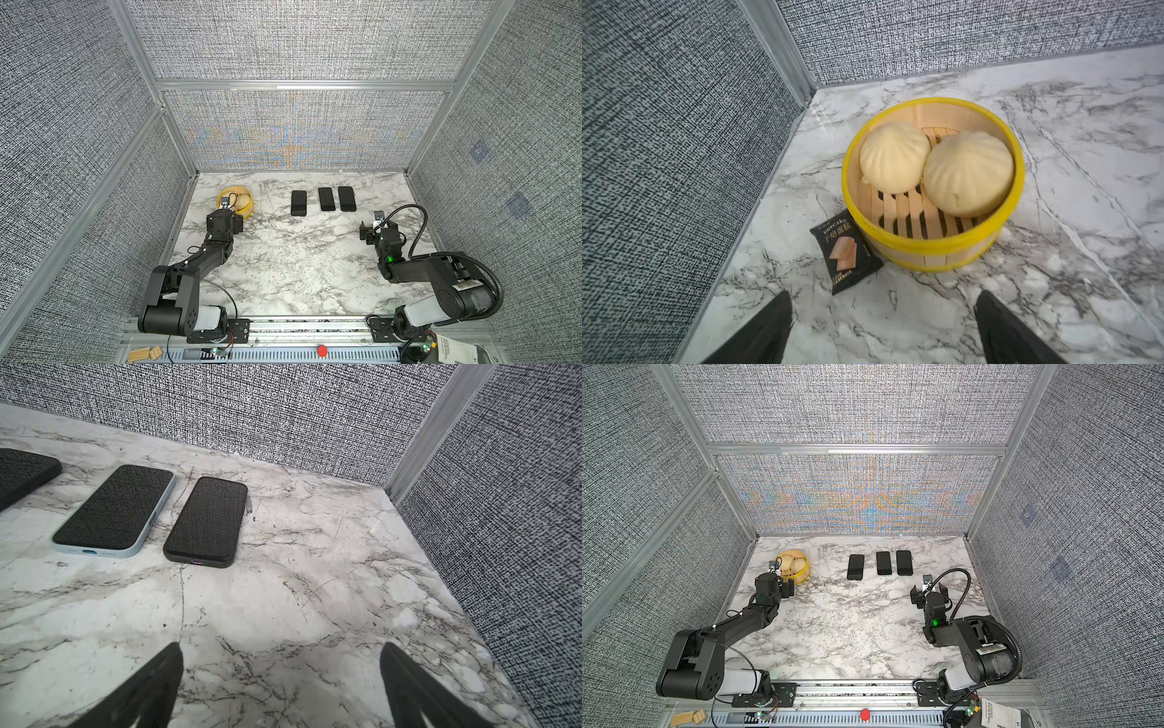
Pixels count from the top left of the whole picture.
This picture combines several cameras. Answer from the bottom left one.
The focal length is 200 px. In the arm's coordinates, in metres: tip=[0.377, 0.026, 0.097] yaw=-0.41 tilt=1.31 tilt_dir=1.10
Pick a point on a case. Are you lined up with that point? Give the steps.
Case: pixel (217, 563)
Spot straight below the gripper: (255, 703)
Offset right in the picture ≈ -0.053 m
Offset up in the picture ≈ 0.112 m
Picture right, in the arm's axes = (cos(yaw), sin(yaw)) = (cos(-0.41), sin(-0.41)) = (0.917, -0.399)
Picture up, in the arm's axes = (-sin(yaw), cos(yaw)) = (0.399, 0.917)
Move = offset right · picture right + offset up · picture up = -0.053 · (0.917, -0.399) + 0.112 · (0.399, 0.917) = (-0.004, 0.124) m
New position = tip + move = (0.377, 0.026) + (-0.004, 0.124) = (0.373, 0.150) m
Length of the move = √((-0.004)² + 0.124²) = 0.124 m
Lined up (within 0.02 m)? 0.124 ≥ 0.02, so no
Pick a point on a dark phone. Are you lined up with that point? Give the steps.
Dark phone: pixel (206, 521)
Spot straight below the gripper: (255, 703)
Offset right in the picture ≈ -0.078 m
Offset up in the picture ≈ 0.167 m
Picture right, in the arm's axes = (cos(yaw), sin(yaw)) = (cos(-0.41), sin(-0.41)) = (0.917, -0.399)
Picture up, in the arm's axes = (-sin(yaw), cos(yaw)) = (0.399, 0.917)
Move = offset right · picture right + offset up · picture up = -0.078 · (0.917, -0.399) + 0.167 · (0.399, 0.917) = (-0.005, 0.184) m
New position = tip + move = (0.377, 0.026) + (-0.005, 0.184) = (0.372, 0.210) m
Length of the move = √((-0.005)² + 0.184²) = 0.184 m
Lined up (within 0.02 m)? 0.184 ≥ 0.02, so no
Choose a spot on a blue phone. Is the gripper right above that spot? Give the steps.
Blue phone: pixel (114, 509)
Spot straight below the gripper: (255, 703)
Offset right in the picture ≈ -0.179 m
Offset up in the picture ≈ 0.161 m
Picture right, in the arm's axes = (cos(yaw), sin(yaw)) = (cos(-0.41), sin(-0.41)) = (0.917, -0.399)
Picture up, in the arm's axes = (-sin(yaw), cos(yaw)) = (0.399, 0.917)
Move = offset right · picture right + offset up · picture up = -0.179 · (0.917, -0.399) + 0.161 · (0.399, 0.917) = (-0.100, 0.219) m
New position = tip + move = (0.377, 0.026) + (-0.100, 0.219) = (0.277, 0.245) m
Length of the move = √((-0.100)² + 0.219²) = 0.241 m
Lined up (within 0.02 m)? 0.241 ≥ 0.02, so no
